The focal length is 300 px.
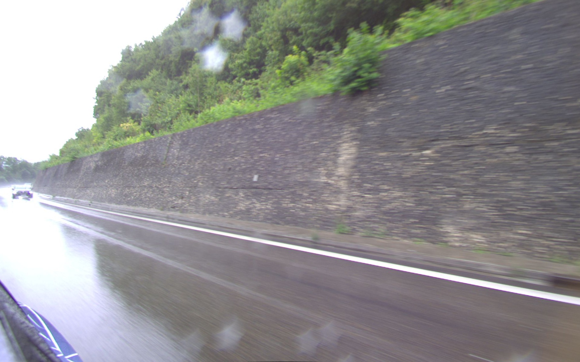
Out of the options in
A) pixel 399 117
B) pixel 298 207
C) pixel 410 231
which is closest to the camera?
pixel 410 231

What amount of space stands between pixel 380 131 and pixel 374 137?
0.19m

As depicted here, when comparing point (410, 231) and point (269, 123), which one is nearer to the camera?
point (410, 231)

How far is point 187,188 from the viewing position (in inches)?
543

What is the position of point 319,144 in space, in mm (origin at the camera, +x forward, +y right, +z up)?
(9202, 1048, 1055)

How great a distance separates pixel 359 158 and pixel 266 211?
349 cm

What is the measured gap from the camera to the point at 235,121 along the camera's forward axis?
1285cm

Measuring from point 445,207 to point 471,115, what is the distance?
2.03m

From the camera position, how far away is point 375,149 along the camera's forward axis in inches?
314

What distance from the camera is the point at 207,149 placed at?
1366cm

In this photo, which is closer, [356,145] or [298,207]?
[356,145]

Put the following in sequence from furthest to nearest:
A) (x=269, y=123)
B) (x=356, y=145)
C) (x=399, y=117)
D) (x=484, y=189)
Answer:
(x=269, y=123) → (x=356, y=145) → (x=399, y=117) → (x=484, y=189)

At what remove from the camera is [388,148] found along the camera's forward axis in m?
7.67

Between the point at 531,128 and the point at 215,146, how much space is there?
10.8 meters

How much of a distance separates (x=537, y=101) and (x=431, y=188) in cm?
244

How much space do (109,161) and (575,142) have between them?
86.5 feet

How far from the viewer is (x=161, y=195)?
15455 millimetres

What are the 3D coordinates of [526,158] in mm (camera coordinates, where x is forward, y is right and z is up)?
(5661, 4531, 397)

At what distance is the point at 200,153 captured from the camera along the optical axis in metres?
14.0

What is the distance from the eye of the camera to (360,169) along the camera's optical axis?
8.07 m

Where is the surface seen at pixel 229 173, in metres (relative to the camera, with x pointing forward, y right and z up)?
(11.94, -2.20, 0.25)

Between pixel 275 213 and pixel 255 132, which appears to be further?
pixel 255 132

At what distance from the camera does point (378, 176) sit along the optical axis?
761 centimetres
